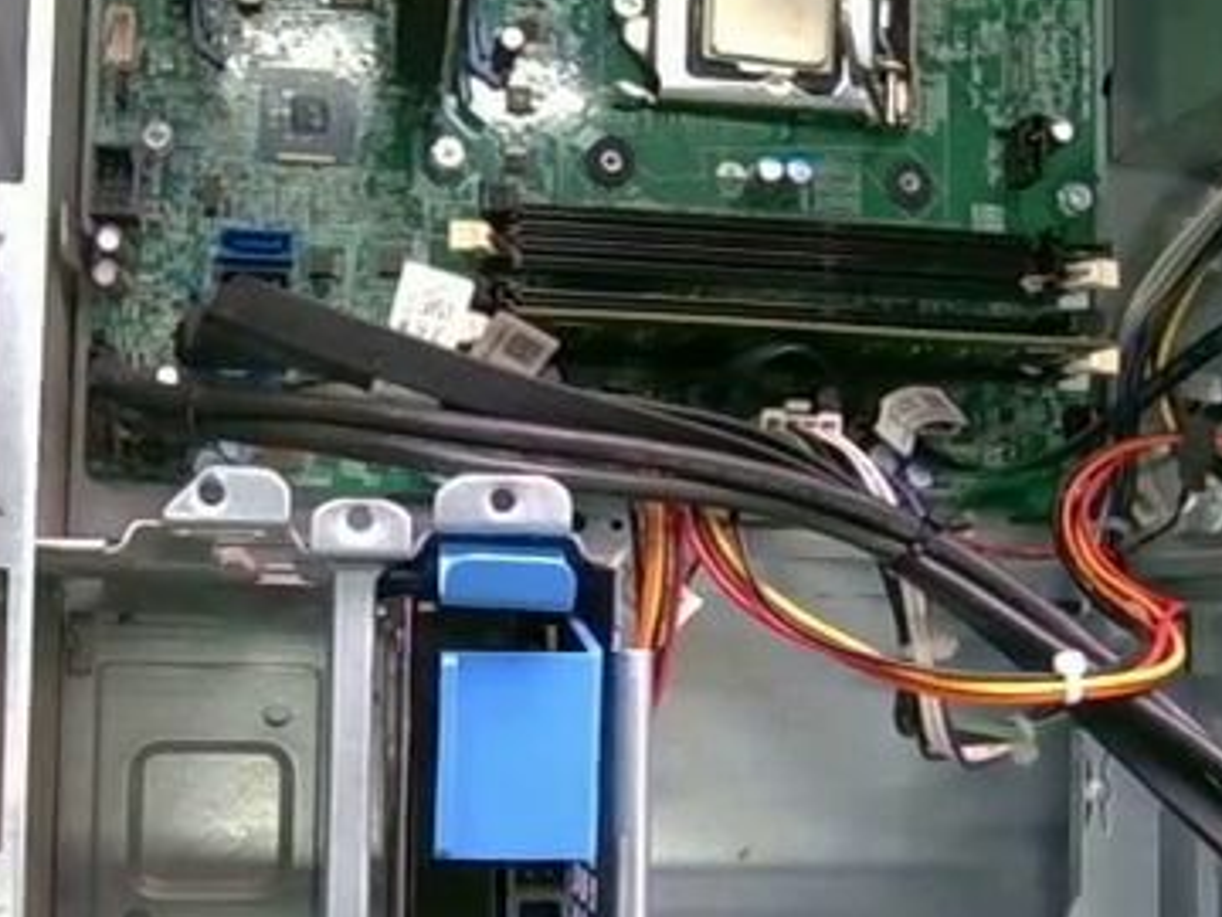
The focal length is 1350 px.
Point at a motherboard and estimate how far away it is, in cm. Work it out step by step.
Position in the image: (622, 59)
Endpoints: (89, 106), (1094, 106)
Span in the image = 1094 - 89 = 1005 px
Actual span: about 24.5 cm
Depth = focal length * actual span / span in the image = 1350 * 24.5 / 1005 = 32.9 cm
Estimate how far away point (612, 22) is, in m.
0.319
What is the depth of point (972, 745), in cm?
29.8
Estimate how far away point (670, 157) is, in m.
0.320
